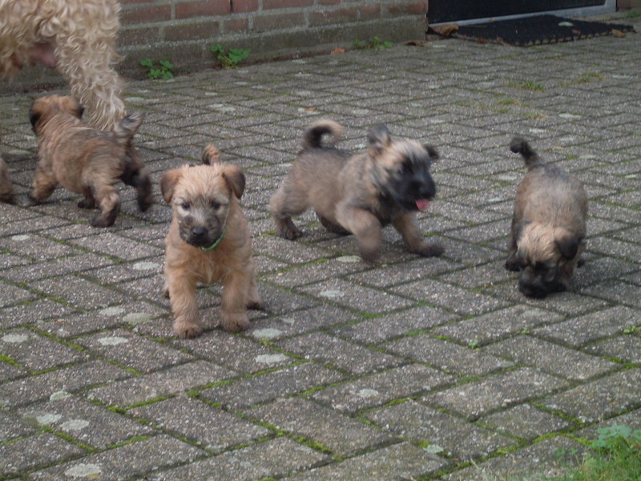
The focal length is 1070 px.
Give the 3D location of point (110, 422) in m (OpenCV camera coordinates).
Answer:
(-0.75, 0.65, 3.81)

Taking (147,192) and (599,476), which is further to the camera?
(147,192)

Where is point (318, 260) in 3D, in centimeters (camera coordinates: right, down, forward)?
(-1, 11, 566)

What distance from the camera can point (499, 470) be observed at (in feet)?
11.2

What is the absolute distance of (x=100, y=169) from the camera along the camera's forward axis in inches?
244

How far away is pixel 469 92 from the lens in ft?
32.3

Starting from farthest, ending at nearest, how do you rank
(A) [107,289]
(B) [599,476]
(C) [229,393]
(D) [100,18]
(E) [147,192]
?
(D) [100,18], (E) [147,192], (A) [107,289], (C) [229,393], (B) [599,476]

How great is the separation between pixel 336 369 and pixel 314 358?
0.14 metres

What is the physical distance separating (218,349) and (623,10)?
1164 cm

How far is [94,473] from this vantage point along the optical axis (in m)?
3.44

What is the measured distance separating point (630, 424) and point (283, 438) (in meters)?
1.21

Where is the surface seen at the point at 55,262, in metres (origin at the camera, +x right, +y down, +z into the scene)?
(-1.39, 0.12, 5.60)

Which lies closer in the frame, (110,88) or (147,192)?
(147,192)

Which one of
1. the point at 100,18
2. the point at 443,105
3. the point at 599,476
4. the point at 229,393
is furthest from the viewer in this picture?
the point at 443,105

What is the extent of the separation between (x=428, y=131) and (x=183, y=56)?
3.47m

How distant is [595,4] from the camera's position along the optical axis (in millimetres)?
14258

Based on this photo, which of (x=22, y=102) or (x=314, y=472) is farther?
(x=22, y=102)

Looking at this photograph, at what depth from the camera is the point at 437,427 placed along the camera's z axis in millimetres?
3748

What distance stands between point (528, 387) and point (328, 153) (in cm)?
232

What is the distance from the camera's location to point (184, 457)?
354 centimetres

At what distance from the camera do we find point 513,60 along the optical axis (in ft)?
37.2

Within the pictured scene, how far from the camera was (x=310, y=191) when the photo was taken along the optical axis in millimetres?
5852

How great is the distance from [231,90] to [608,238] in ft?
16.4
